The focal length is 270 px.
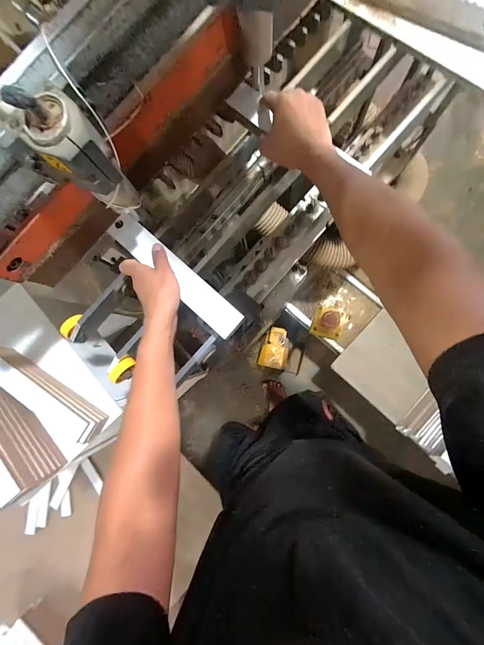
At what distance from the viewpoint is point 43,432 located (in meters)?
0.589

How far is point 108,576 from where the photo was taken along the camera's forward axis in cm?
23.3

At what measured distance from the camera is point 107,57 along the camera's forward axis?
280 millimetres

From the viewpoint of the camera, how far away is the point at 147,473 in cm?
29.0

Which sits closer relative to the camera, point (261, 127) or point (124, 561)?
point (124, 561)

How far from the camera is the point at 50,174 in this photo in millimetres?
300

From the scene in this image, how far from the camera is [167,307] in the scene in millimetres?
379

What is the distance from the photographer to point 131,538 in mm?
256

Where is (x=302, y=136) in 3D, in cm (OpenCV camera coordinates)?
(8.1, -25.0, 36.4)

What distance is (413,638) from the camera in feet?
0.612

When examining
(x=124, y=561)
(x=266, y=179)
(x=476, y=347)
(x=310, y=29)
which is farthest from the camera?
(x=266, y=179)

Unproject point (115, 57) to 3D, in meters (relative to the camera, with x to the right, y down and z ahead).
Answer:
(-0.133, -0.279, 0.285)

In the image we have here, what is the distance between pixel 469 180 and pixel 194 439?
6.404ft

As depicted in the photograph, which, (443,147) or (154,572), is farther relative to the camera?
(443,147)

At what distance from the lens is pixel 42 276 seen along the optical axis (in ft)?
1.359

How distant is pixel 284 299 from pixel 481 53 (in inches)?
19.82

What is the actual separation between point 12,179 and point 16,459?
20.33 inches

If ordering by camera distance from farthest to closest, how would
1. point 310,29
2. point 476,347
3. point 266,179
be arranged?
point 266,179 → point 310,29 → point 476,347

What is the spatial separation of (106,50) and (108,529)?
0.472 m

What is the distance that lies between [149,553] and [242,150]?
22.13 inches

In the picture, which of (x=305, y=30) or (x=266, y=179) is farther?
(x=266, y=179)

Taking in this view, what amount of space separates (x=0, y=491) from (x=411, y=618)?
2.336 ft

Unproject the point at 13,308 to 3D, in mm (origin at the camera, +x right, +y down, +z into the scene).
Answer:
(-530, -32, 628)
